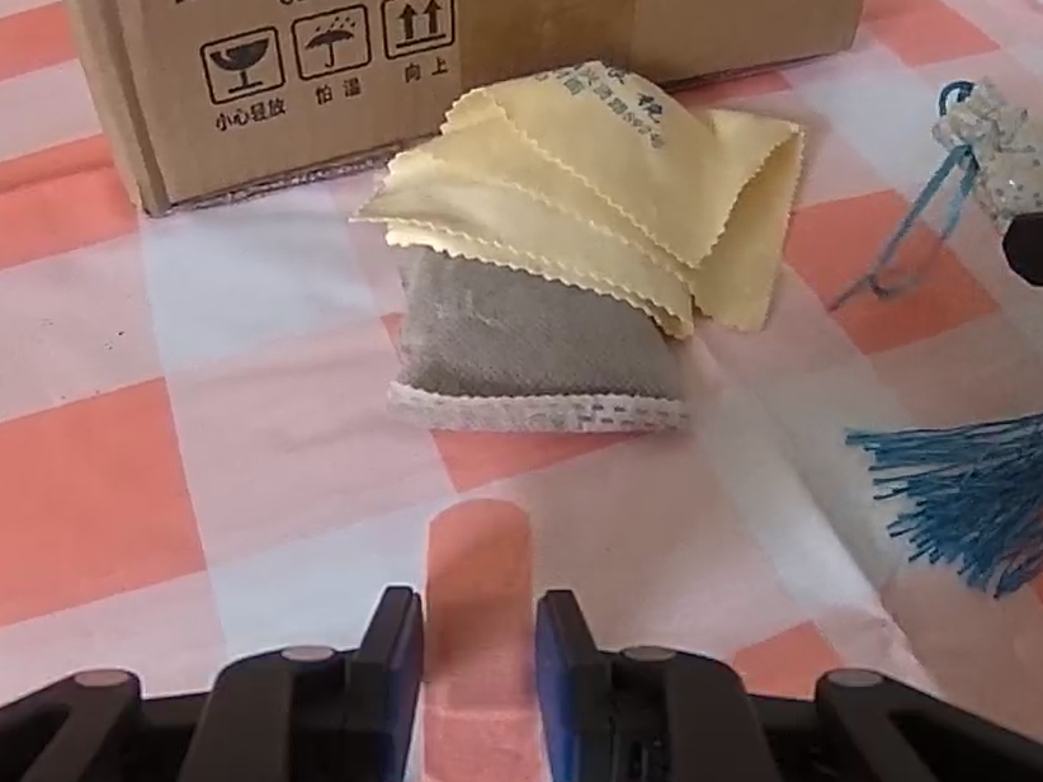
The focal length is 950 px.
(1) right or left: to end up in the horizontal centre of the frame, which way does the cardboard box @ (270,34) move?
Solution: Right.
(2) Toward the cardboard box @ (270,34): must the grey pouch shift left or right in the frame?
Solution: Left.
(3) In the image, is the cardboard box @ (270,34) down or up with respect to the grey pouch?
Solution: Up.
